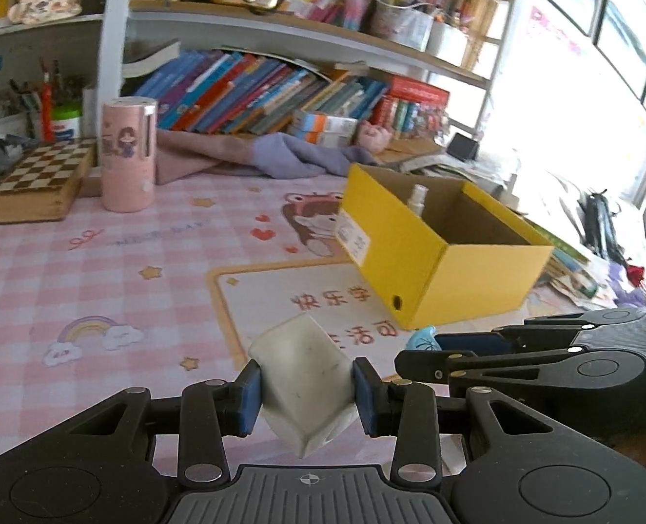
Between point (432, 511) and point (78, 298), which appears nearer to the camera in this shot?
point (432, 511)

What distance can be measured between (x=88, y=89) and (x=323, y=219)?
1.800 feet

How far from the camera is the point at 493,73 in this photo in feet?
2.780

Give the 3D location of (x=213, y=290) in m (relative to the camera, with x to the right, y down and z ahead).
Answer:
(-0.121, 0.031, 0.391)

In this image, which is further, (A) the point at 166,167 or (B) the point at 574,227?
(B) the point at 574,227

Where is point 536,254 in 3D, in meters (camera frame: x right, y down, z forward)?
(0.289, -0.013, 0.433)

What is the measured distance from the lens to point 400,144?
2.924 ft

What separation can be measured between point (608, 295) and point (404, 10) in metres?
0.780

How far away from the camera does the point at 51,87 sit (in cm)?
60.3

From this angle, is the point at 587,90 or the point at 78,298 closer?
the point at 78,298

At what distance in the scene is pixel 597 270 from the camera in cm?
61.5

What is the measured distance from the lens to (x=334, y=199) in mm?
678

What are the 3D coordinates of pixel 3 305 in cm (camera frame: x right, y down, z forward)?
(-34.5, 4.2, 27.8)

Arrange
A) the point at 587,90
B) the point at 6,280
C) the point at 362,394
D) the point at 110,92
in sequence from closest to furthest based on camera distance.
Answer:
the point at 362,394 < the point at 6,280 < the point at 110,92 < the point at 587,90

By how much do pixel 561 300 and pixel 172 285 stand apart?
64.5 centimetres

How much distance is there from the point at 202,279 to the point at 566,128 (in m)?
1.963

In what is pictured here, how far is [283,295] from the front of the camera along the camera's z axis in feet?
1.354

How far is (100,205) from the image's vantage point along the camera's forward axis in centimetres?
48.4

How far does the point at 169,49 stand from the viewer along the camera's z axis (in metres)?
0.579

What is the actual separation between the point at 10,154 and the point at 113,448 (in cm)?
82.9

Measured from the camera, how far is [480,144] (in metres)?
0.963

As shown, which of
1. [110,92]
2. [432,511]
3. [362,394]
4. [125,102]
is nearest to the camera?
[432,511]

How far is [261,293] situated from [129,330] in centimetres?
15.3
